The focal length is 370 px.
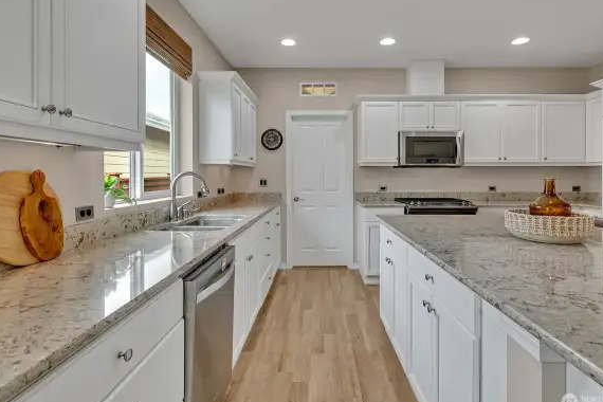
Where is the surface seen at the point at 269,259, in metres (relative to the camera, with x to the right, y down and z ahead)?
(-0.32, 0.58, 3.63)

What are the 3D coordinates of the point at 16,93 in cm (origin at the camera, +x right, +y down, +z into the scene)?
(-79, -30, 101)

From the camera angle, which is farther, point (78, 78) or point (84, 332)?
point (78, 78)

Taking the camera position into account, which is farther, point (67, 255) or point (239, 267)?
point (239, 267)

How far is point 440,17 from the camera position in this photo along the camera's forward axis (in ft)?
10.7

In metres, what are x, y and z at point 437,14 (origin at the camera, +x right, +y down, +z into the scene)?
(1.20, -1.64, 3.21)

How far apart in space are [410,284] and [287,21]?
2.61 metres

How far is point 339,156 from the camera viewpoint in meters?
4.94

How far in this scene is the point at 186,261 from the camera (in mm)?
1422

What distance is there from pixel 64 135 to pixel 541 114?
16.2 ft

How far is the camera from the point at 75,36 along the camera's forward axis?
1.25 metres

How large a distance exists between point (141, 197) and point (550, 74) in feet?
16.8

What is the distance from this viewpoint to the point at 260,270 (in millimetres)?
3140

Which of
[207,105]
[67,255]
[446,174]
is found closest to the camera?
[67,255]

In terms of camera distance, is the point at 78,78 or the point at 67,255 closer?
the point at 78,78

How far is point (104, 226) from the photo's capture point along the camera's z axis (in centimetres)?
191

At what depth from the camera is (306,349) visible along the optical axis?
263 cm

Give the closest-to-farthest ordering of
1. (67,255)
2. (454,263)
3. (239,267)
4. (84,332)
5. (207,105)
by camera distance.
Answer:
(84,332), (454,263), (67,255), (239,267), (207,105)

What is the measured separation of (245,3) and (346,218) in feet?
9.49

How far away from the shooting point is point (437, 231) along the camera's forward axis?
198cm

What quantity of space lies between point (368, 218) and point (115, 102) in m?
3.22

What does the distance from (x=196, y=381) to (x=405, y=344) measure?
1.17m

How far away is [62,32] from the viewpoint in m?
1.19
